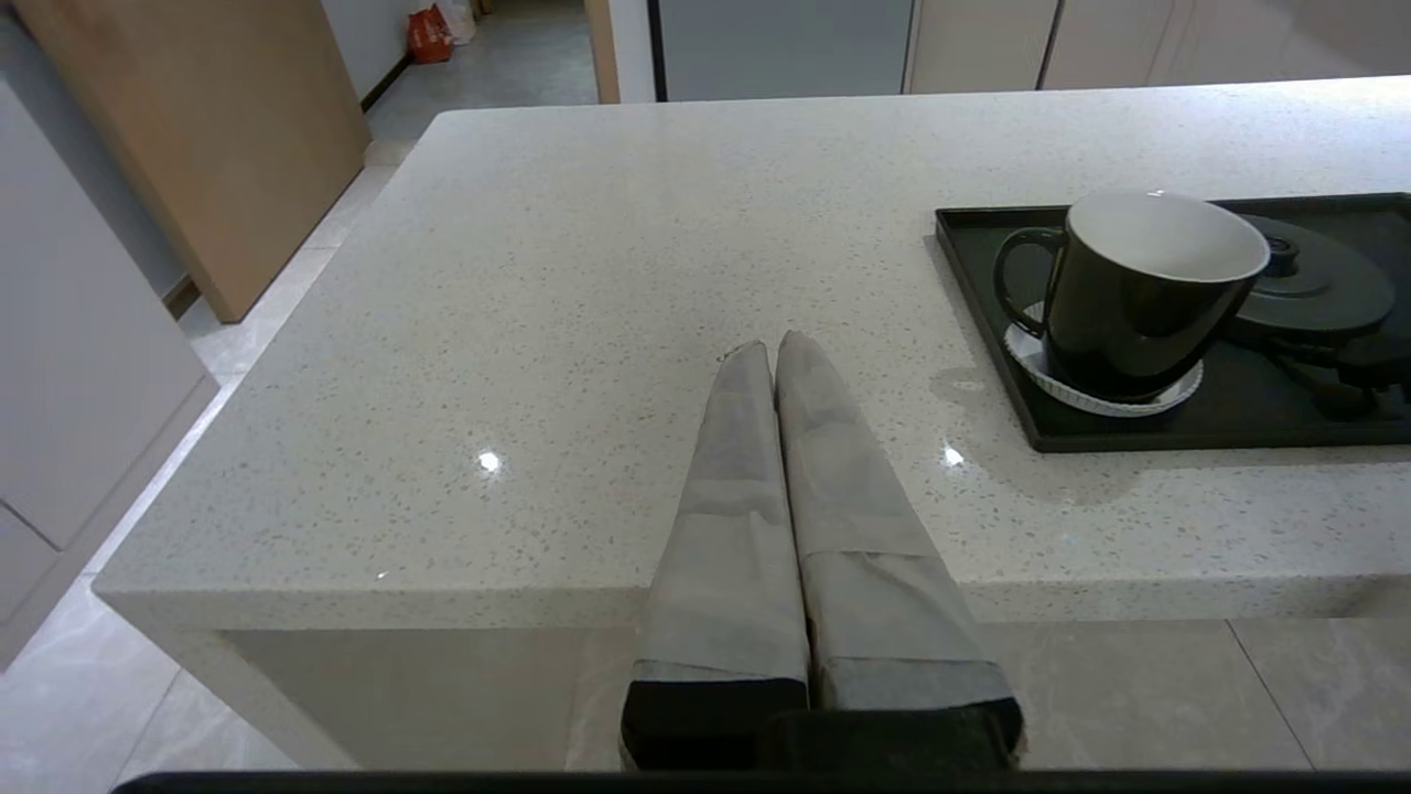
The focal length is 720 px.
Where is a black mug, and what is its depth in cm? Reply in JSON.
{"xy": [1159, 255], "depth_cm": 36.5}
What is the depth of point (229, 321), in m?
2.039
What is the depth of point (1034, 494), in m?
0.369
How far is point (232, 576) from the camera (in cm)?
35.9
